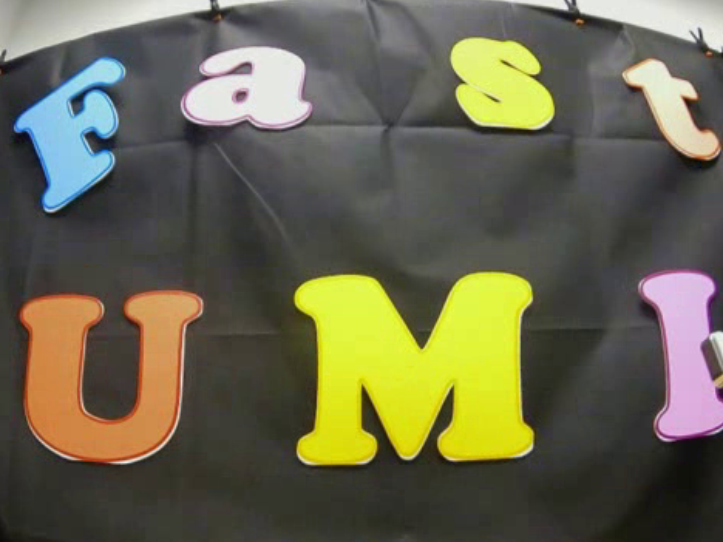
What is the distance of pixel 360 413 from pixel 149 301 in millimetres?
346

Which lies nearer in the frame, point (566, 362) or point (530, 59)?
point (566, 362)

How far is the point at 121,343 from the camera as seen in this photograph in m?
0.63

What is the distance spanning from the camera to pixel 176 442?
0.59 m

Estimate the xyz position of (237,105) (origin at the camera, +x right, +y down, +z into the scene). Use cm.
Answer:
(-19.4, -32.8, 78.7)

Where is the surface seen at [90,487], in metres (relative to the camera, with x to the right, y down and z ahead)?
(-0.376, 0.340, 0.554)

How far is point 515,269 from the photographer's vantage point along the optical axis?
27.76 inches

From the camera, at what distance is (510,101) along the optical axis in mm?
817

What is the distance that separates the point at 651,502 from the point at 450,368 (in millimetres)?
432

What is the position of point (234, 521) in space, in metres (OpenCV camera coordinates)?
(-0.159, 0.374, 0.558)

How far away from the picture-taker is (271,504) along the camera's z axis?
1.877 ft

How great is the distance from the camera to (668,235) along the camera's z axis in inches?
27.94

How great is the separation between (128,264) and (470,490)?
0.62 metres

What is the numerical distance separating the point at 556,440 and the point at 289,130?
26.32 inches

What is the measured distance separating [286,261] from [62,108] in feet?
1.89

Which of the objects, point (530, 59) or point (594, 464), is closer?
point (594, 464)

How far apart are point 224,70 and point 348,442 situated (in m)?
0.74

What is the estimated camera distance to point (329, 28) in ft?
2.86

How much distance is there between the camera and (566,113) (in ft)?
2.67

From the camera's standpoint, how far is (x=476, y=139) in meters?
0.78

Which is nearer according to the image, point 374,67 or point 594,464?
point 594,464
